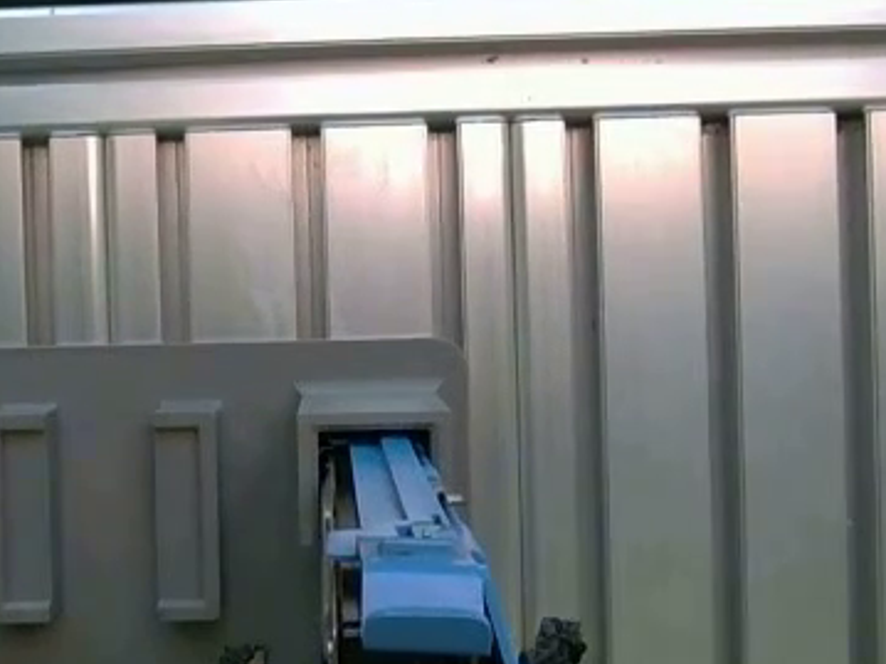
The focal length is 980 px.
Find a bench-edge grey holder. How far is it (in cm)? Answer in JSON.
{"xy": [23, 448], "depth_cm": 27.0}
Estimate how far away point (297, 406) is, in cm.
27.7
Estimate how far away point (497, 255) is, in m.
0.284
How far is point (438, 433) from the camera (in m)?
0.259
